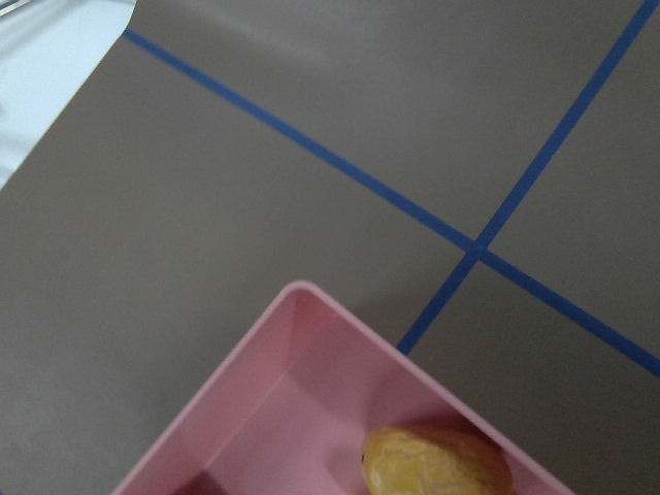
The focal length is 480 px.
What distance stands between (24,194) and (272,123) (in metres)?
0.256

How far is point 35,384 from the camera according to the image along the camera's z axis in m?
0.418

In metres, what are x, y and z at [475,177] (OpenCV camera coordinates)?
(0.110, -0.055, 0.364)

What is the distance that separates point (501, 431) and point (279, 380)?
0.532 feet

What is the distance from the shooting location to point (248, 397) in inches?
13.27

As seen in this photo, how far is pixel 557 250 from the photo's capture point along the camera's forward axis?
0.341 m

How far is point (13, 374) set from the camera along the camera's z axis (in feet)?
1.392

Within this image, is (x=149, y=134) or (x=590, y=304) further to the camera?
(x=149, y=134)

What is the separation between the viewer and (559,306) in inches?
13.16

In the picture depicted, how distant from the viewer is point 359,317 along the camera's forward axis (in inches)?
14.33

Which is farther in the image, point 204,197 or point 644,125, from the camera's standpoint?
point 204,197

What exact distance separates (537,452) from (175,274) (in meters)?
0.306

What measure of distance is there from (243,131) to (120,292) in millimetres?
177

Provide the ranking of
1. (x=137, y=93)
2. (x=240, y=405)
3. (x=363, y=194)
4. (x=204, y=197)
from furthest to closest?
1. (x=137, y=93)
2. (x=204, y=197)
3. (x=363, y=194)
4. (x=240, y=405)

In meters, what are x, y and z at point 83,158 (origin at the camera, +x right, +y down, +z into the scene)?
(-0.235, -0.087, 0.454)

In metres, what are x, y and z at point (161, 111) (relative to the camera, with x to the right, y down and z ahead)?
(-0.157, -0.128, 0.445)

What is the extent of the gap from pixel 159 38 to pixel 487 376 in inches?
16.60

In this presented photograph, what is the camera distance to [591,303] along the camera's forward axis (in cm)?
33.0

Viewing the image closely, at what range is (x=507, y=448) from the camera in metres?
0.245

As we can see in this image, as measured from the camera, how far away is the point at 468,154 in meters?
0.369

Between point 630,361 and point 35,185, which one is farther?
point 35,185

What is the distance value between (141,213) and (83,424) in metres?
0.184

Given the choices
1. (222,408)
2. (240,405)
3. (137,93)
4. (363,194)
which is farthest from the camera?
(137,93)
